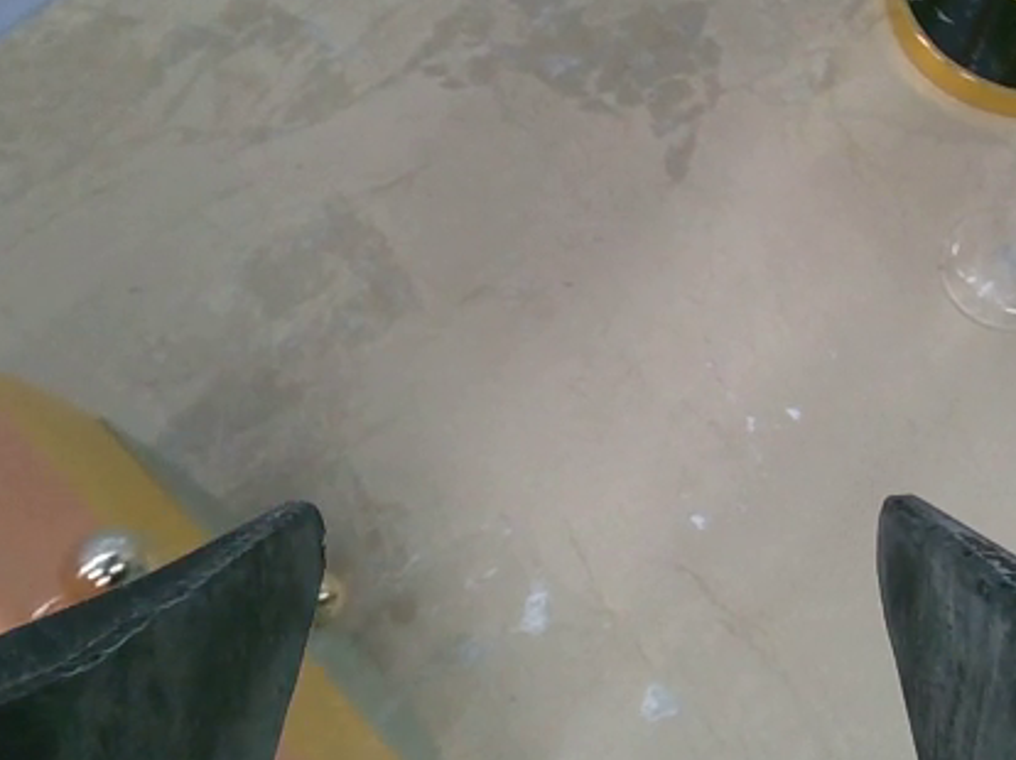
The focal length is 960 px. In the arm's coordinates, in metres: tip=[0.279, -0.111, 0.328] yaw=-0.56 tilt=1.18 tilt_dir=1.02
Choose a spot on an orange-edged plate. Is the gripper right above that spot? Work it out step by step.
Orange-edged plate: pixel (3, 525)
Going straight down, the gripper lands at: (642, 648)
Error right in the image ≈ -0.151 m
Error up in the image ≈ 0.015 m
Image right, in the arm's axes = (cos(yaw), sin(yaw)) = (cos(-0.56), sin(-0.56)) = (0.847, -0.531)
Image up, in the arm's axes = (-sin(yaw), cos(yaw)) = (0.531, 0.847)
Move = error right × image right + error up × image up = -0.151 × (0.847, -0.531) + 0.015 × (0.531, 0.847) = (-0.120, 0.093) m
Target = tip + move = (0.279, -0.111) + (-0.120, 0.093) = (0.159, -0.018) m
Length of the move = √((-0.120)² + 0.093²) = 0.152 m
Lined up (within 0.02 m)? 0.152 ≥ 0.02, so no
